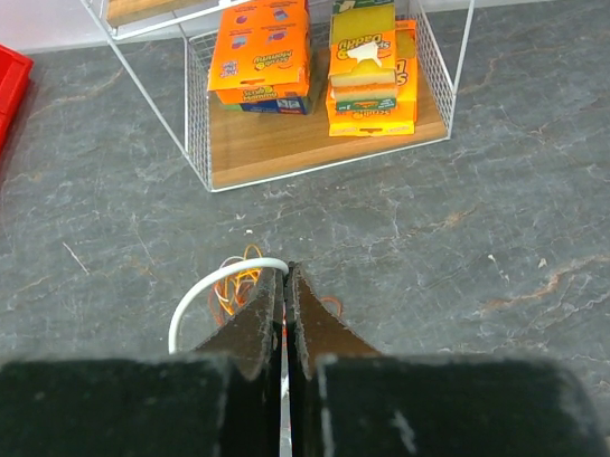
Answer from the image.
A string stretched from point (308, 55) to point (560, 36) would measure 334 millimetres.
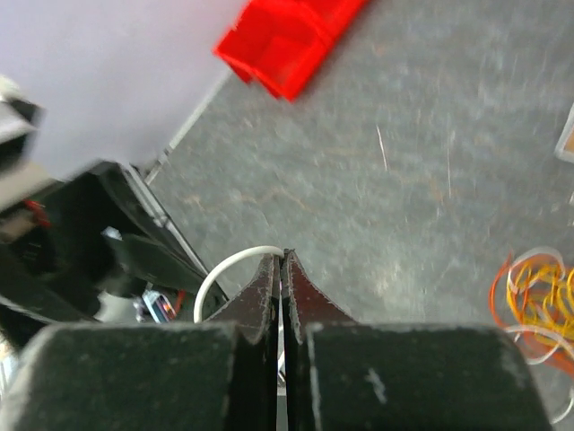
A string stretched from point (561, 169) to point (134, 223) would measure 424 millimetres.
